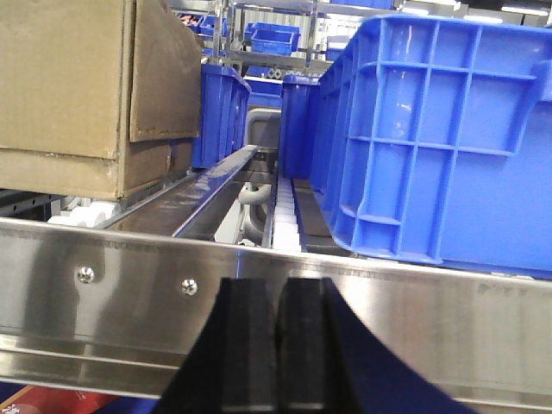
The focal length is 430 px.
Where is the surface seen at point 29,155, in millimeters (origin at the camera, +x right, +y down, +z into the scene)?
(-217, -34, 383)

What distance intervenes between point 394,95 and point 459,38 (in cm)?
5.1

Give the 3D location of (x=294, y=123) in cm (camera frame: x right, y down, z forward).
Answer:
(3.4, -12.1, 73.5)

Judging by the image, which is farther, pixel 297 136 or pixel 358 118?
pixel 297 136

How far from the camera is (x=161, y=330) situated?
0.776 ft

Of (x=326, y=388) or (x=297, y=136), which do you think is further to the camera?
(x=297, y=136)

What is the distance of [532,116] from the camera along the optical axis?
0.928ft

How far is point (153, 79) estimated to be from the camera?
1.401 ft

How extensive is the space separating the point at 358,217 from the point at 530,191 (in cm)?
12.1

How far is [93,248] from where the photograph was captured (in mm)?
237

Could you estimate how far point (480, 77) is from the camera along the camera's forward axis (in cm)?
27.6

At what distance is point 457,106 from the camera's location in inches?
11.03

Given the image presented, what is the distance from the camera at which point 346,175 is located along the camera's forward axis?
328 millimetres

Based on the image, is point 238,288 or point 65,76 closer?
point 238,288

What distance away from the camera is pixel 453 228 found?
306 millimetres

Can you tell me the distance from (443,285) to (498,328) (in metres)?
0.04

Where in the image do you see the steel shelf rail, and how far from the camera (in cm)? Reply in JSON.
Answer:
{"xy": [388, 302], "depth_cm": 22.5}

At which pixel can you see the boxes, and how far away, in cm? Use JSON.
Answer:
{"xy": [78, 78], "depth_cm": 35.5}

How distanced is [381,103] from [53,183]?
28.7 cm
